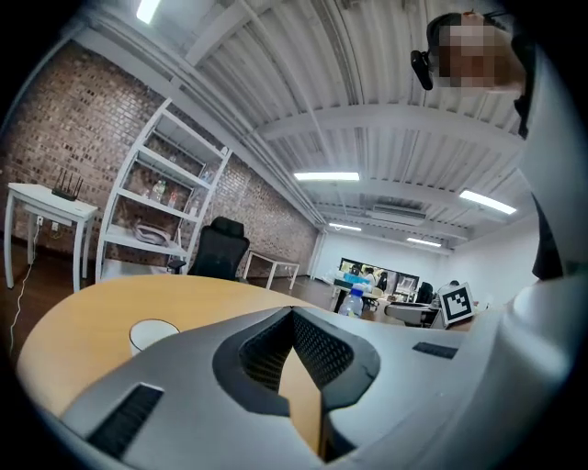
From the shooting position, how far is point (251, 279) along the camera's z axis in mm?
3157

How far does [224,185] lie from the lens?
87.13 inches

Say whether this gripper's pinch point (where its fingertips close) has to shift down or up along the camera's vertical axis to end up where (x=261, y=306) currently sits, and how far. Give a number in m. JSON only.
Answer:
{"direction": "down", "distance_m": 0.269}

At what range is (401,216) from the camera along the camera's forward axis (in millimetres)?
2946

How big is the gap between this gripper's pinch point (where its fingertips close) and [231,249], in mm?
1359

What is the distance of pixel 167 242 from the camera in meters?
1.18

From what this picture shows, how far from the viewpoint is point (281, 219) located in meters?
3.86

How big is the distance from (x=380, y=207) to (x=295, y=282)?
336.3 centimetres

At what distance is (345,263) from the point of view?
5581 mm

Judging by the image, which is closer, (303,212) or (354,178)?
(354,178)

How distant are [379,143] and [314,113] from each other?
3.633 feet

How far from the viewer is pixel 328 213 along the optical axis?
4.72 metres

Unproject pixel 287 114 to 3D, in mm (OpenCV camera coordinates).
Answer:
(-89, -1863, 1776)

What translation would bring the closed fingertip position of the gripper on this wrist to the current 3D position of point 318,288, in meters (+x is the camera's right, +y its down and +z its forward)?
(0.838, 1.792, 4.285)

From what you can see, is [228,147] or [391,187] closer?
[228,147]

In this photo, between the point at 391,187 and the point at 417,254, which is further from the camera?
the point at 417,254

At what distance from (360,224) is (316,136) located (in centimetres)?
391.7

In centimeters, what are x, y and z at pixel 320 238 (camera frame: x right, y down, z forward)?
(118.1, 21.1, 593.2)

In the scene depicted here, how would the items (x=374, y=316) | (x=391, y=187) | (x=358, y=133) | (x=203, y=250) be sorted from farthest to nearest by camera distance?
(x=374, y=316) > (x=391, y=187) > (x=358, y=133) > (x=203, y=250)

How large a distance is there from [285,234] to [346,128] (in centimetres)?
312.4

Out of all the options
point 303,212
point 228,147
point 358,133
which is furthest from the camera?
point 303,212

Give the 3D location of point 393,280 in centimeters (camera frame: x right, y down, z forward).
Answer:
(414.9, 194.6, 483.2)

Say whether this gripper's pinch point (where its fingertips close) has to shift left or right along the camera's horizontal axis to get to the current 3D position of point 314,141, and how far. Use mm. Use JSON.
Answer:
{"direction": "right", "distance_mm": 385}

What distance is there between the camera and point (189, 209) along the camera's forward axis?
5.784ft

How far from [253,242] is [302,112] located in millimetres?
2680

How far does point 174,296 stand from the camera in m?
0.36

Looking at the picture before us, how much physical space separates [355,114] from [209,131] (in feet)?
6.97
